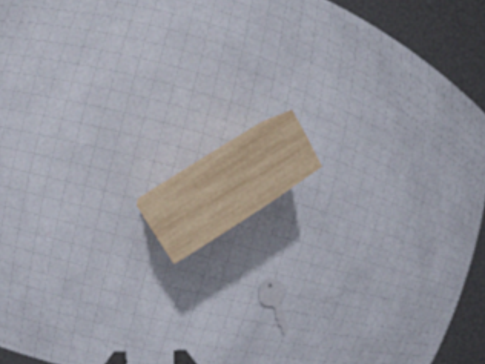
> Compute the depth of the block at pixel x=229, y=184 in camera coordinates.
From the lens, the block at pixel x=229, y=184 is about 0.178 m away.
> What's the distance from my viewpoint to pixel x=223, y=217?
The distance from the camera to pixel x=223, y=217 is 0.178 m.
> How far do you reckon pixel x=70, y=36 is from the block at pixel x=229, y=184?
The estimated distance from the block at pixel x=229, y=184 to pixel x=70, y=36 is 0.155 m.
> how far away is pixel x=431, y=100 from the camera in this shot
Judging by eye, pixel x=431, y=100 is 0.295 m from the camera.
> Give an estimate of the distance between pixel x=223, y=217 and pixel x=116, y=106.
Going straight from pixel x=223, y=217 to pixel x=116, y=106 covers 0.106 m.
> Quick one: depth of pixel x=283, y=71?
The camera's distance to pixel x=283, y=71 comes out to 0.242 m.
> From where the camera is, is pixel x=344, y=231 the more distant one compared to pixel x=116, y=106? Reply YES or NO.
YES
